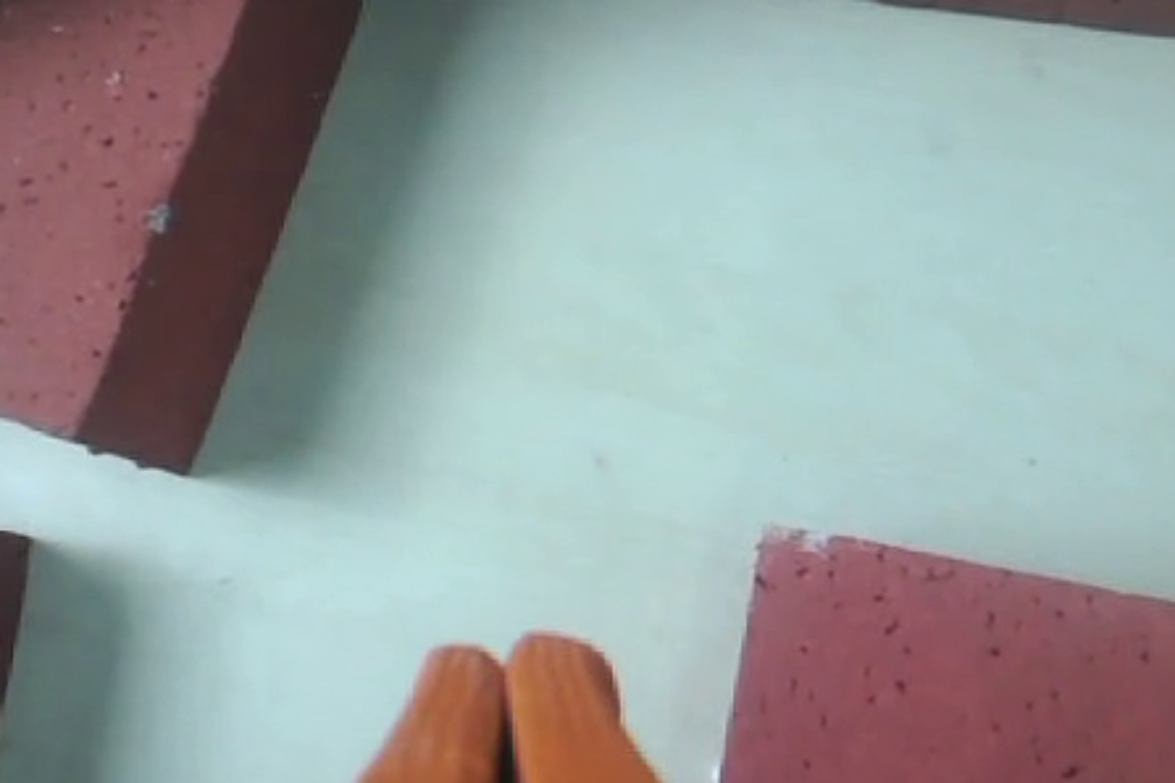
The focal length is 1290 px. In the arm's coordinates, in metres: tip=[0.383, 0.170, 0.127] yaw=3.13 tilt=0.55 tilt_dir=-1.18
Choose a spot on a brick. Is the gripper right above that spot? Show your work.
Brick: at (14, 198)
Going straight down, the gripper lands at: (666, 660)
Gap right in the picture ≈ -0.124 m
Gap up in the picture ≈ 0.088 m
Picture right, in the arm's axes = (cos(yaw), sin(yaw)) = (cos(3.13), sin(3.13)) = (-1.000, 0.012)
Picture up, in the arm's axes = (-sin(yaw), cos(yaw)) = (-0.012, -1.000)
Move = gap right × picture right + gap up × picture up = -0.124 × (-1.000, 0.012) + 0.088 × (-0.012, -1.000) = (0.123, -0.089) m
New position = tip + move = (0.383, 0.170) + (0.123, -0.089) = (0.506, 0.081) m
Distance to move = √(0.123² + (-0.089)²) = 0.152 m
Lined up (within 0.02 m)? 0.152 ≥ 0.02, so no
